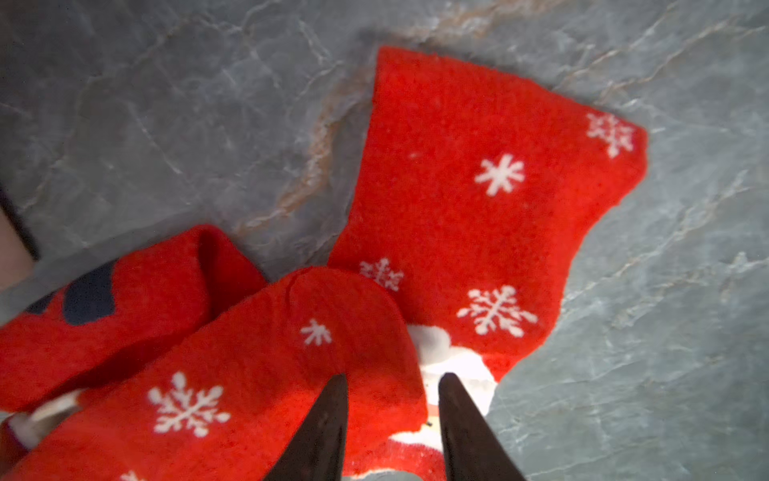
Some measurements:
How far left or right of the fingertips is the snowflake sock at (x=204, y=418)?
5.8 cm left
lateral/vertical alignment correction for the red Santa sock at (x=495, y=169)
2.9 cm right and 7.0 cm up
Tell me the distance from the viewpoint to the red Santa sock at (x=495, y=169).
7.4 cm
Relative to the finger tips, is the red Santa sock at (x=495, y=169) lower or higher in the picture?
higher
